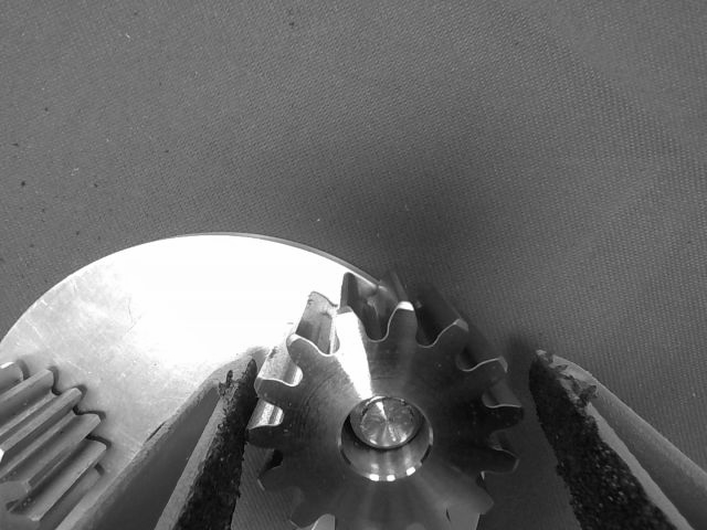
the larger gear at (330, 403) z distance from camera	77 mm
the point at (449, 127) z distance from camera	99 mm
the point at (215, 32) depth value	93 mm
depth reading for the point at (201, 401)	83 mm
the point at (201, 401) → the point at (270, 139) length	59 mm
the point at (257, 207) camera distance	102 mm
